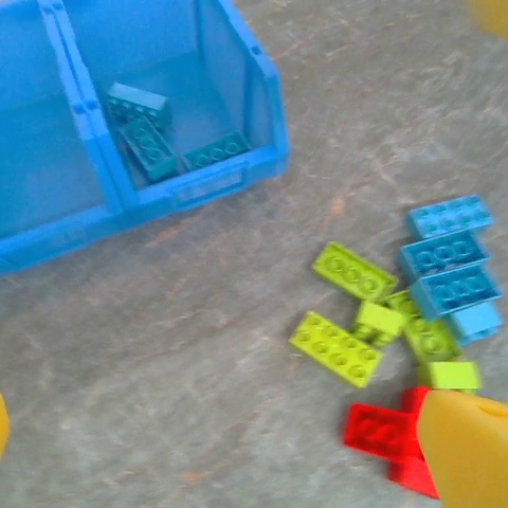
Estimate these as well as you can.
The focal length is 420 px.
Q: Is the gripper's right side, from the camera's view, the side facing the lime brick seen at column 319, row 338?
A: yes
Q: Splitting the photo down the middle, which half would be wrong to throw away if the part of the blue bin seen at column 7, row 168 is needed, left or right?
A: left
